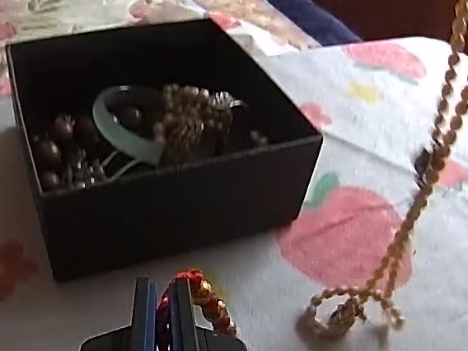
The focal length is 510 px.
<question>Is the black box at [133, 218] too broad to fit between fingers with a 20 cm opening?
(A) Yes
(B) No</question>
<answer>B</answer>
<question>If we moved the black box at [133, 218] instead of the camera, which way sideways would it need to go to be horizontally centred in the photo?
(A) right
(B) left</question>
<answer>A</answer>
